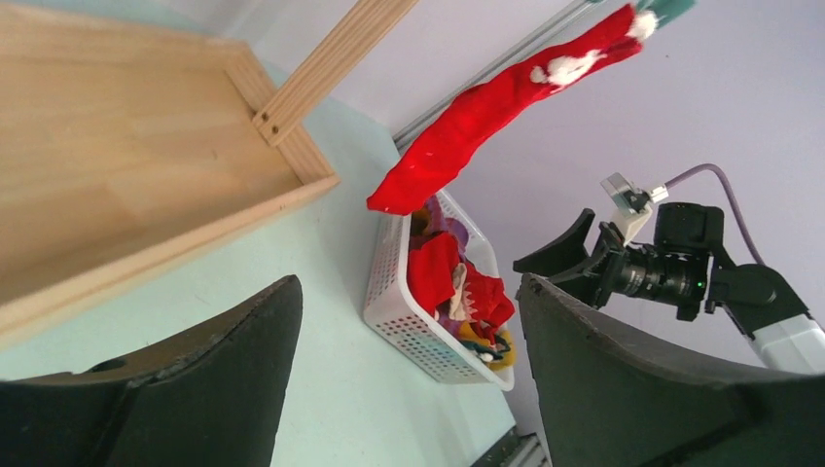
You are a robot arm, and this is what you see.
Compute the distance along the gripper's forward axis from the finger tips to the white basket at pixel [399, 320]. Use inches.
6.8 inches
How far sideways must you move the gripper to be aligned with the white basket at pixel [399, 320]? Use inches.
0.7 inches to the left
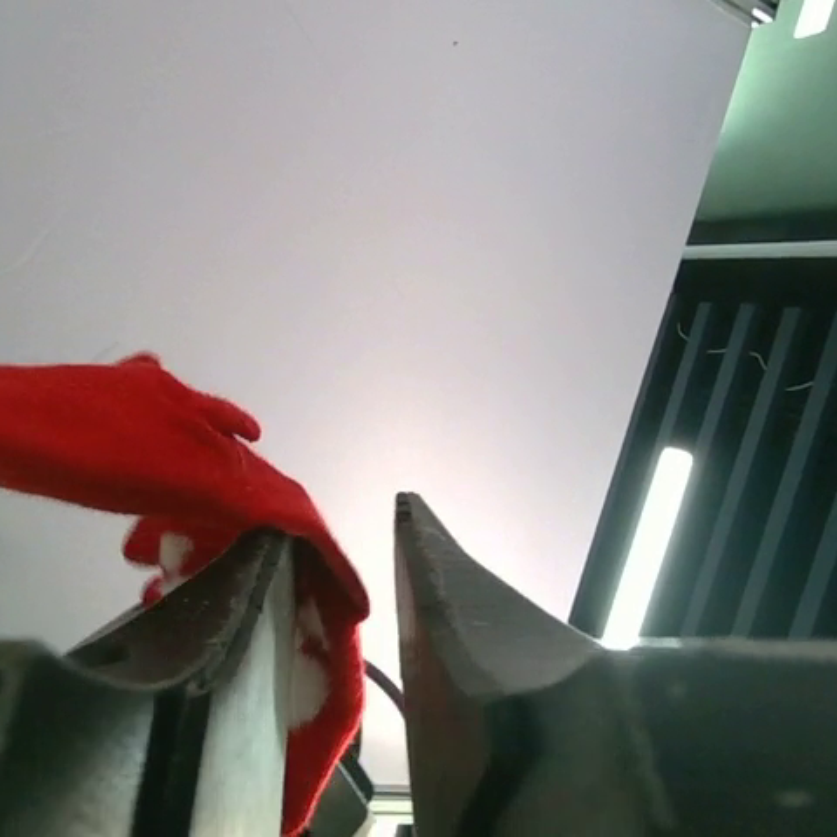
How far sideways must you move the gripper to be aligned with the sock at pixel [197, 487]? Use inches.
1.0 inches to the left
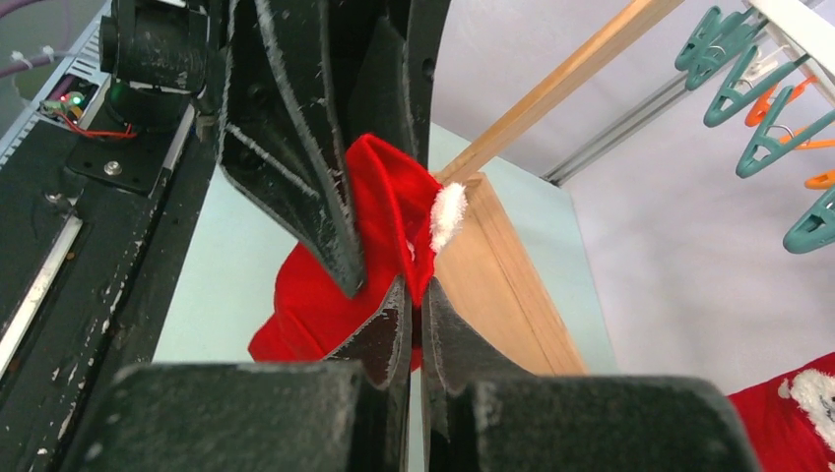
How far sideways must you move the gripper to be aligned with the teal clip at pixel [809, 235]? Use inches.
8.6 inches to the right
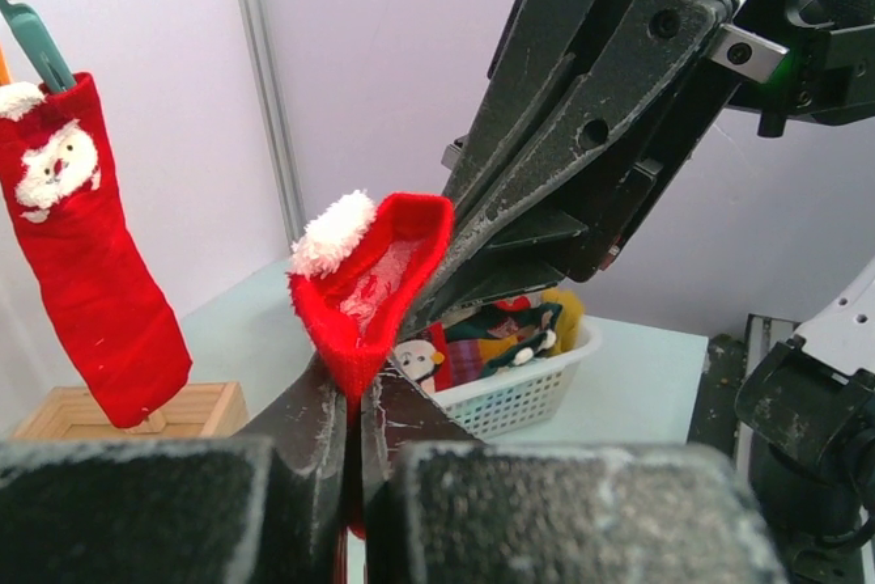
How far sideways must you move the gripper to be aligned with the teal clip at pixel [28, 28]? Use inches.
6.7 inches to the left
